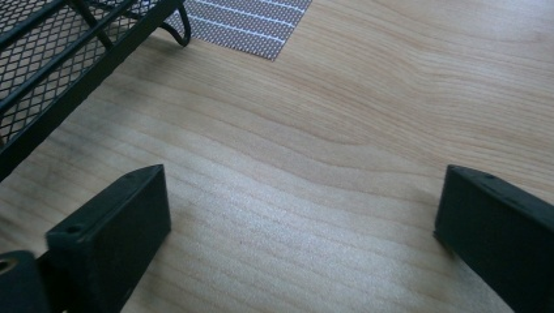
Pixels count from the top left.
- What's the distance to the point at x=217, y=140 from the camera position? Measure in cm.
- Close to 11.3cm.
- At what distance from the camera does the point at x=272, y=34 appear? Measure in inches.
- About 5.5in from the camera.
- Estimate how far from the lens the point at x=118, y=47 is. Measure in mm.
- I'd estimate 95mm.
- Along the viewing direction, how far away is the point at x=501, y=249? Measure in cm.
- 6.4cm from the camera.
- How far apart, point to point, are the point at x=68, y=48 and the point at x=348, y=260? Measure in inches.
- They're about 4.2in apart.
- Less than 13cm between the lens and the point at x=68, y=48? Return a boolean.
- True
